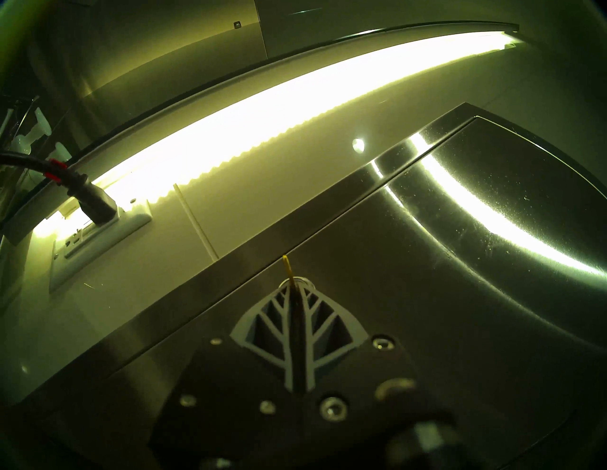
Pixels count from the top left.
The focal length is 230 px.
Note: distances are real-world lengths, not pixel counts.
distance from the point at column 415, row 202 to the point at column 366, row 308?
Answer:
About 86 mm
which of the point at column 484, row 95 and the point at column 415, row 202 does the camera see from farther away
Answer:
The point at column 484, row 95
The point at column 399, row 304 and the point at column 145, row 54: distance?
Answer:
About 989 mm
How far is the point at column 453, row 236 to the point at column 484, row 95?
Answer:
About 292 mm
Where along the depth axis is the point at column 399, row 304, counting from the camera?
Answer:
About 117 mm
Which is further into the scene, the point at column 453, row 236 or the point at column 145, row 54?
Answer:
The point at column 145, row 54
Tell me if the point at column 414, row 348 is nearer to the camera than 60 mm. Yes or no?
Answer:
No
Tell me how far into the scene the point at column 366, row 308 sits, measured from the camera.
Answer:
About 118 mm
